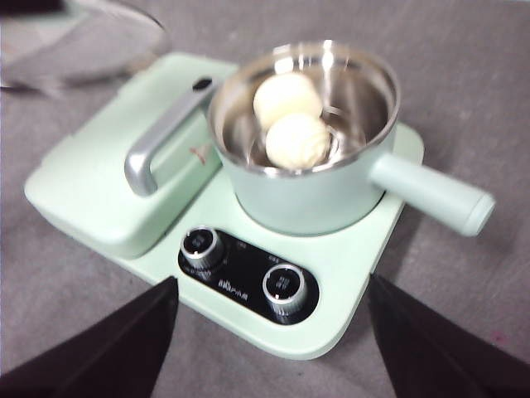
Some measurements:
How far across, left or right, is the small steamer at [306, 177] from the jaws? Tell me briefly.
=> 2.4 cm to the right.
What's the distance to the small steamer at [306, 177] from the camera position? Tell me briefly.
=> 26.5 cm from the camera.
